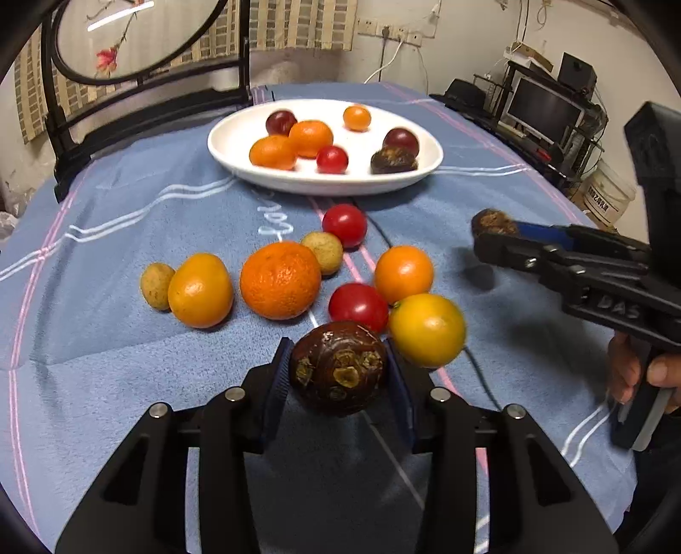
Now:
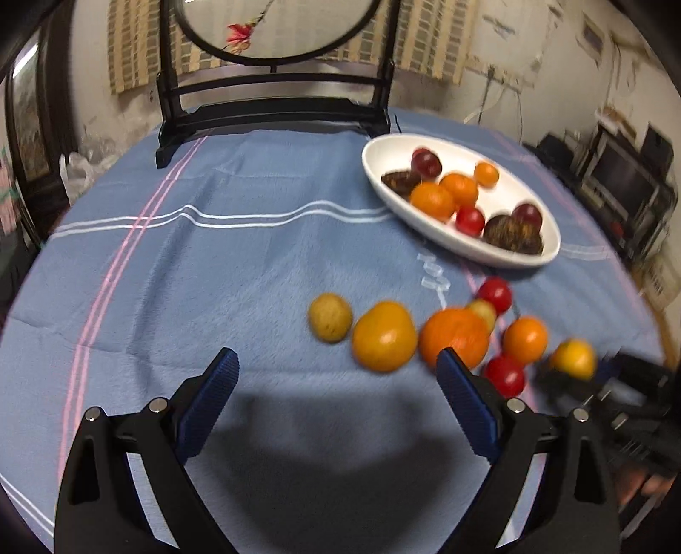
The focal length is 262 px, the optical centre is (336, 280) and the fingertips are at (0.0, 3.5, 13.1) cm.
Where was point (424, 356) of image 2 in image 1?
[244, 301]
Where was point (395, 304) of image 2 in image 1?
[202, 253]
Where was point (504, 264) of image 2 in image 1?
[355, 188]
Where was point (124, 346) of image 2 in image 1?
[28, 354]
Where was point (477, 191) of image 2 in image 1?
[329, 131]
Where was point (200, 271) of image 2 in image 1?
[77, 278]
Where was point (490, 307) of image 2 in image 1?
[329, 235]
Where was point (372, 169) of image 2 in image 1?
[217, 142]
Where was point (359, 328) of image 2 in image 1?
[170, 286]
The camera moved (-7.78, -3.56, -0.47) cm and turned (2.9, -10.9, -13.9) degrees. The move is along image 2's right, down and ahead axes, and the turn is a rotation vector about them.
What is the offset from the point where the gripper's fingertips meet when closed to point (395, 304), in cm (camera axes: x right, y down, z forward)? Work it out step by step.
Match in image 1: (202, 253)
Lens distortion: too large to triangulate
Depth ≈ 15.0 cm
Right of the camera = (x - centre x) * depth / focal length = (395 - 336) * 15.0 / 262 = 3.4 cm
Down from the camera = (y - centre y) * depth / focal length = (304 - 280) * 15.0 / 262 = 1.4 cm
Offset = (right, down, depth) - fingertips = (3.4, 1.4, 15.0) - (0.0, 3.5, 13.1) = (3.4, -2.1, 1.9) cm
Would the fingertips close on that exact spot? no
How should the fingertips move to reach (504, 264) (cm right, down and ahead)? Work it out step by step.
Match in image 1: (355, 188)
Lens distortion: too large to triangulate
Depth ≈ 18.9 cm
Right of the camera ≈ 14.2 cm
Down from the camera ≈ -1.4 cm
Offset = (right, down, depth) - fingertips = (14.2, -1.4, 18.9) - (0.0, 3.5, 13.1) = (14.2, -4.9, 5.8) cm
Would the fingertips close on that exact spot? no
